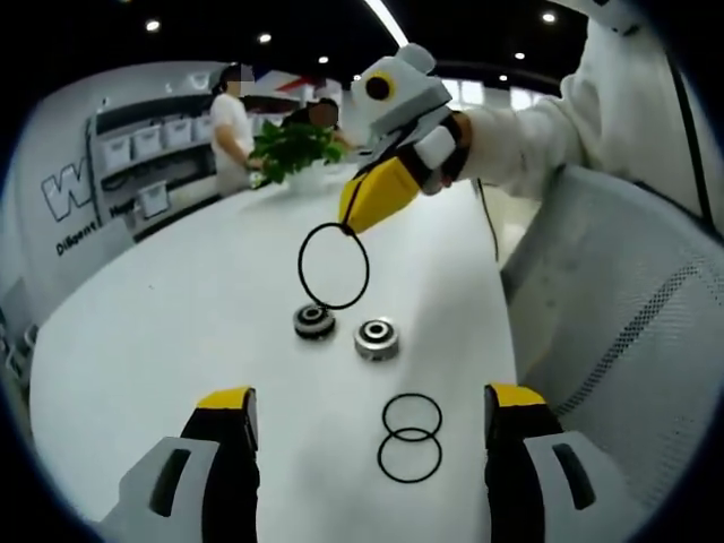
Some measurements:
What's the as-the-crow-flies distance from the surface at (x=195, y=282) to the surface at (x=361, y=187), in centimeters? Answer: 36.3 centimeters
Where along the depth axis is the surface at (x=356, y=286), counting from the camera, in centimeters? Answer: 30.7 centimeters
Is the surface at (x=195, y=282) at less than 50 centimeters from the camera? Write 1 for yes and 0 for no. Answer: 1
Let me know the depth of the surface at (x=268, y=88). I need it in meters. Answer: 2.633 meters
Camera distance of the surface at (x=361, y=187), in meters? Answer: 0.132 meters
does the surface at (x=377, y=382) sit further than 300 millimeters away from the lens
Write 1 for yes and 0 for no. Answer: 0
